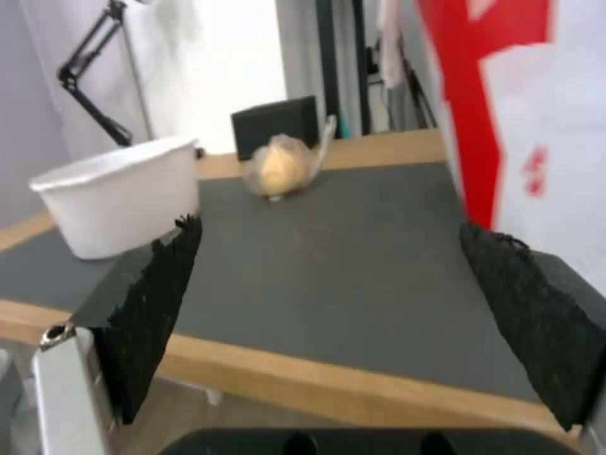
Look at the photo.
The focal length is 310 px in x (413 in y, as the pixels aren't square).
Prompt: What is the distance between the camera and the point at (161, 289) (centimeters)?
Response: Maybe 9.2 cm.

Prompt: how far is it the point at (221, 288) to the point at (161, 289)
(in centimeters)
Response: About 24.5 cm apart.

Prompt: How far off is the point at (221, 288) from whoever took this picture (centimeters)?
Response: I'd estimate 33.0 cm.

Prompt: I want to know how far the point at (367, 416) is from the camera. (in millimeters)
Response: Estimated at 211 mm.

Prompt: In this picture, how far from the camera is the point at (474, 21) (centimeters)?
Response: The camera is 19.7 cm from the point at (474, 21).

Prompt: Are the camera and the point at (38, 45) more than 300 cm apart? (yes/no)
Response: No.

